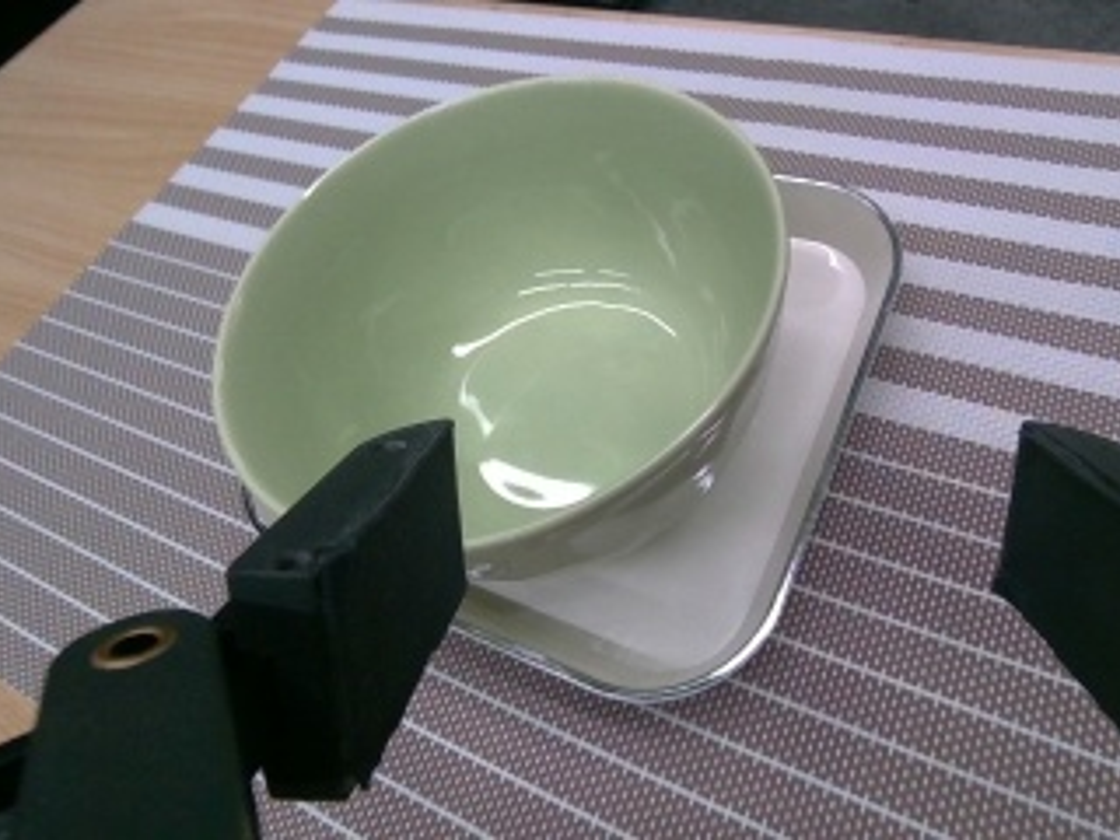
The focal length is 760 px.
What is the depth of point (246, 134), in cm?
32.2
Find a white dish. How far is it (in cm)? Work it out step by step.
Location: (642, 621)
Endpoints: (569, 676), (894, 246)
Apparent size = √((894 - 569)² + (676 - 246)²) = 539 px
True size ≈ 13.6 cm
Depth = focal length · true size / apparent size = 760 · 13.6 / 539 = 19.2 cm
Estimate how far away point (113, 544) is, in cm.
22.7
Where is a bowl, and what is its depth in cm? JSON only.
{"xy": [516, 281], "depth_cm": 22.5}
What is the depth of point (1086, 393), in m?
0.191
